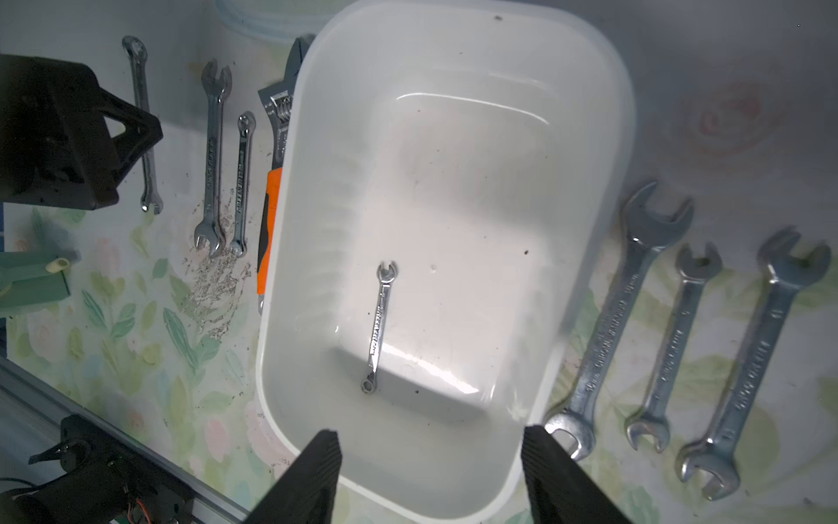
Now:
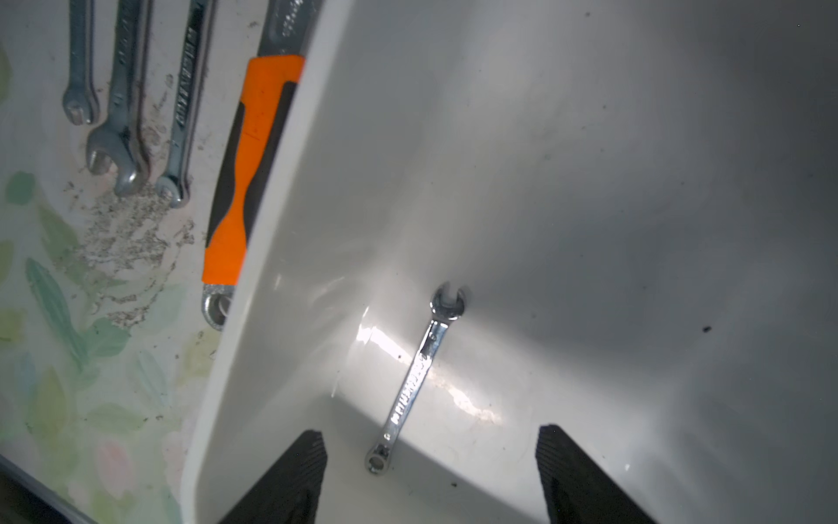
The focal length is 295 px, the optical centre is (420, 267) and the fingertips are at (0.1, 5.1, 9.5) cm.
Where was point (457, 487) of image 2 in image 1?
[419, 393]
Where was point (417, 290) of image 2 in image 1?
[369, 269]
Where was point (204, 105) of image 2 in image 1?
[249, 199]
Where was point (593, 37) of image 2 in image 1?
[423, 120]
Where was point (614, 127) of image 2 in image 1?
[445, 159]
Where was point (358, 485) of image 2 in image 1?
[360, 404]
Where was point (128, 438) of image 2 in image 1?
[223, 413]
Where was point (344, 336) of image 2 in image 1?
[335, 307]
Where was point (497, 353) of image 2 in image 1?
[420, 296]
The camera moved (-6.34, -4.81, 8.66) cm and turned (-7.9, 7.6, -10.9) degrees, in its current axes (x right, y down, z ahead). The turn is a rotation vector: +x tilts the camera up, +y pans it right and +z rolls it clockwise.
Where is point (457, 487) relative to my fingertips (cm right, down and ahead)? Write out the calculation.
Same point in image 1: (419, 393)
Lens distortion: small
Corrected for the turn = (419, 393) rotated by (7.9, -7.6, 10.9) degrees = (361, 343)
Disparity in y = 343 - 487 = -144 px
Pixels from centre = 343 - 267 = 76 px
Depth = (focal length × move down - pixels from centre × move ahead) / disparity = (295 × (-4.81) - 76 × 8.66) / (-144) = (-1418.95 - 658.16) / (-144) = -2077.11 / (-144) = 14.4 cm
Right of the camera ≈ 1.8 cm
Down from the camera ≈ 10.0 cm
From the fingertips = (right, down, depth) - fingertips = (1.8, 10.0, 14.4) - (0.1, 5.1, 9.5) = (1.7, 4.9, 4.9) cm
Would closing now pinch that exact spot? no
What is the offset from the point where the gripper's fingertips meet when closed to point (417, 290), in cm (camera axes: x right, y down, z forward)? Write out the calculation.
Same point in image 1: (369, 269)
Lens distortion: small
Corrected for the turn = (369, 269) rotated by (7.9, -7.6, 10.9) degrees = (331, 214)
Disparity in x = 331 - 417 = -86 px
Pixels from centre = 331 - 420 = -89 px
Depth = (focal length × move right - pixels from centre × move ahead) / disparity = (295 × (-6.34) - (-89) × 8.66) / (-86) = (-1870.3 - (-770.74)) / (-86) = -1099.56 / (-86) = 12.8 cm
Right of the camera = (x - centre x) × depth / focal length = (417 - 420) × 12.8 / 295 = -0.1 cm
Down from the camera = (y - centre y) × depth / focal length = (290 - 267) × 12.8 / 295 = 1.0 cm
From the fingertips = (right, down, depth) - fingertips = (-0.1, 1.0, 12.8) - (0.1, 5.1, 9.5) = (-0.2, -4.1, 3.3) cm
Would closing now pinch that exact spot? no
